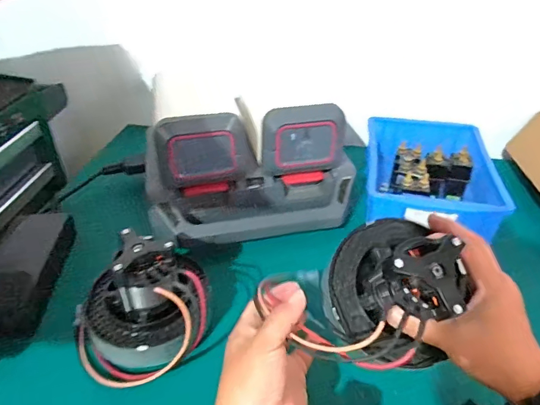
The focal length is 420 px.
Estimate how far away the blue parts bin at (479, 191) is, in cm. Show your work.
Endpoints: (366, 204), (515, 204)
Actual span ≈ 22.2 cm
Span in the image = 515 - 366 = 149 px
Depth = focal length * actual span / span in the image = 420 * 22.2 / 149 = 62.6 cm
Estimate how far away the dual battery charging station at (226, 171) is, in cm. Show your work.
Endpoints: (144, 186), (355, 167)
Actual span ≈ 27.2 cm
Span in the image = sqrt((355 - 144)^2 + (186 - 167)^2) = 212 px
Depth = focal length * actual span / span in the image = 420 * 27.2 / 212 = 53.9 cm
